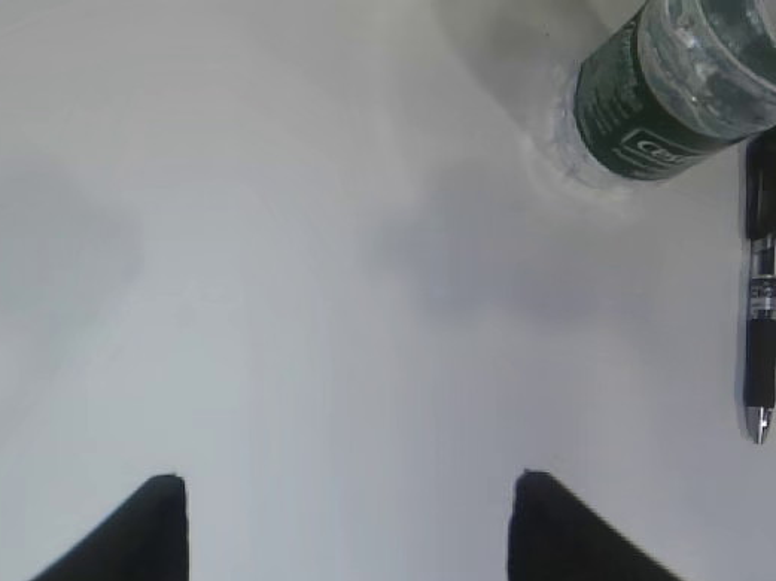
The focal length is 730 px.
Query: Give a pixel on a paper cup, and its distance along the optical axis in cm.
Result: not in view
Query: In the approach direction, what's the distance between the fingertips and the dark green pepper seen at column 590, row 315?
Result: not in frame
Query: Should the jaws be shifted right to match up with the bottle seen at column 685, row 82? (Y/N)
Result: Y
